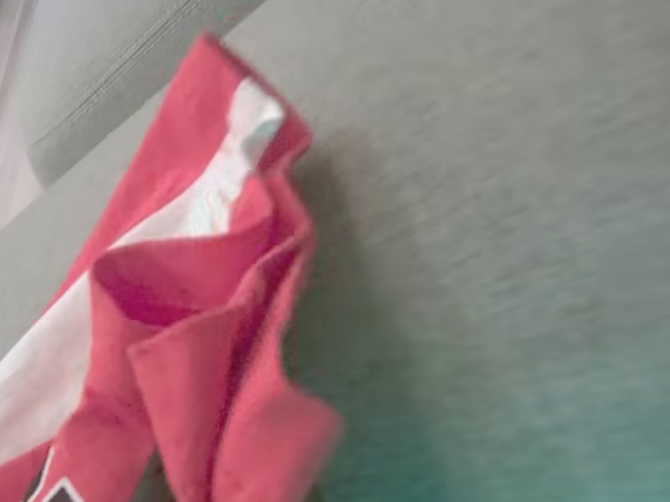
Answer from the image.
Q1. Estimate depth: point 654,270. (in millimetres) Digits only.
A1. 97

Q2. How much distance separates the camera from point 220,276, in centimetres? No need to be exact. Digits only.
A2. 10

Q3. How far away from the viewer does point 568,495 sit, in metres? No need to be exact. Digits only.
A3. 0.09

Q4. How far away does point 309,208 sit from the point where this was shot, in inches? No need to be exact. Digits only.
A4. 6

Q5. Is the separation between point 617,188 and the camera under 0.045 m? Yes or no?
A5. No

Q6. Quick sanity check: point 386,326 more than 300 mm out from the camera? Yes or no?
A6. No

